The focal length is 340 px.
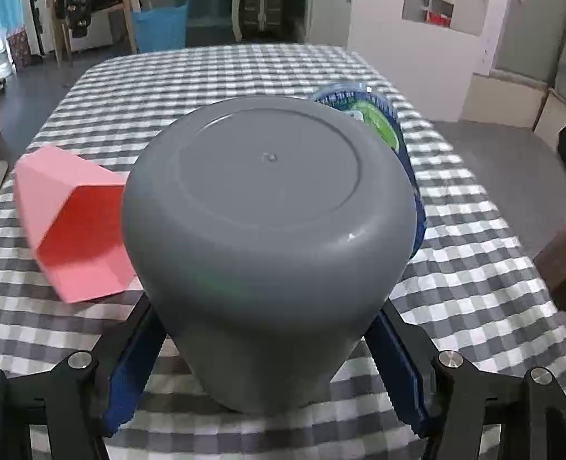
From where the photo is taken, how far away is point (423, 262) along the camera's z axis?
7.30 inches

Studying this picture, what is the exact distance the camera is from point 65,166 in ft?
0.482

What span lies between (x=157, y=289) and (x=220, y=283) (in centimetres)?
1.7

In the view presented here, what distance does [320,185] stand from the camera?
2.92 inches

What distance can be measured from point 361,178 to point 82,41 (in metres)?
2.704

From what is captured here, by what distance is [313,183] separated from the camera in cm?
7.5

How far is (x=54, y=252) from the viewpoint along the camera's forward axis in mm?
135

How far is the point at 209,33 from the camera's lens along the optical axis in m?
2.080

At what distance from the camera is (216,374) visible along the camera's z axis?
0.095 metres

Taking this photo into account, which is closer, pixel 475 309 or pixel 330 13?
pixel 475 309

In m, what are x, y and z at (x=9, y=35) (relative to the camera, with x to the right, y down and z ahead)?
(-2.143, -1.489, 1.673)

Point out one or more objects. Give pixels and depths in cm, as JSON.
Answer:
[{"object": "grey cup", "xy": [269, 236], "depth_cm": 6.5}]

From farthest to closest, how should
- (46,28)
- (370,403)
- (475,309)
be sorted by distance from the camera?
(46,28) > (475,309) > (370,403)

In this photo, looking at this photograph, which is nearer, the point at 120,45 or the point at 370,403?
the point at 370,403

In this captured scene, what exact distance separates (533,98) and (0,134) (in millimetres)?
2741

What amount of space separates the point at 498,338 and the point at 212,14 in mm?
2680

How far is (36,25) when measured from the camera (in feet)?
5.479

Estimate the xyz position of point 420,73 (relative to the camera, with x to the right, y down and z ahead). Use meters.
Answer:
(0.571, -0.626, 1.199)
